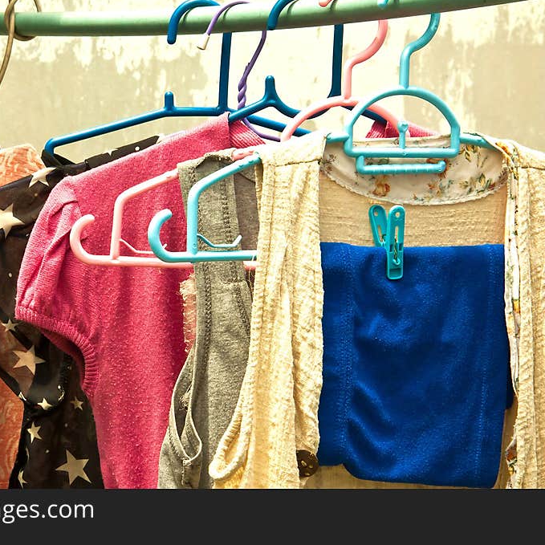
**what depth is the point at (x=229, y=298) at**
108 cm.

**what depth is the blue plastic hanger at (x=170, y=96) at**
124 cm.

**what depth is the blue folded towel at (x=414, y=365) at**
107 cm.

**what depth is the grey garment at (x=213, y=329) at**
107 cm.

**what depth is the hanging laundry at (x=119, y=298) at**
116 cm.

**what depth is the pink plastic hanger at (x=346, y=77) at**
112 cm.

